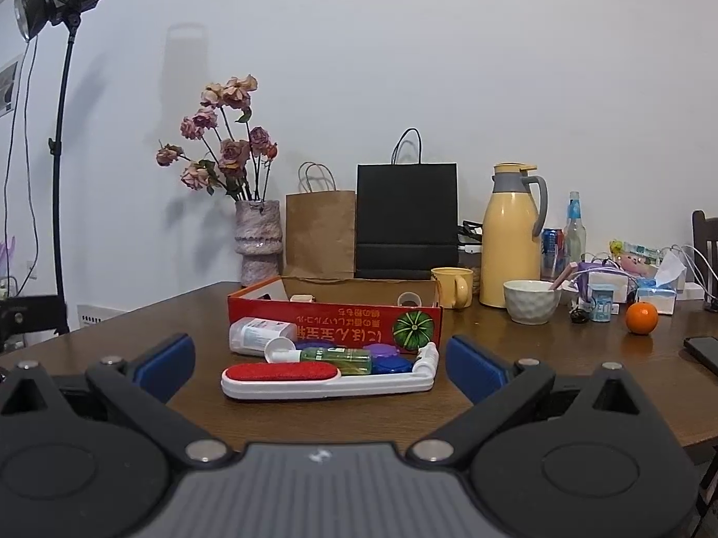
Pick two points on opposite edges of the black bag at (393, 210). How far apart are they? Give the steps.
True span ~ 25.3 cm
Edges: (355, 210), (457, 212)
Apparent span = sqrt((457 - 355)**2 + (212 - 210)**2) = 102 px
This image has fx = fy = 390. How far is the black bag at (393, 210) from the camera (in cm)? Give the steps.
Depth = focal length * true span / apparent span = 390 * 25.3 / 102 = 96.7 cm
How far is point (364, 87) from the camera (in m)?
1.031
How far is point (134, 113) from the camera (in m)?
1.256
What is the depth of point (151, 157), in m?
1.244
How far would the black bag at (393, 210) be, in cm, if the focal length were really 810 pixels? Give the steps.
Depth = focal length * true span / apparent span = 810 * 25.3 / 102 = 200.9 cm
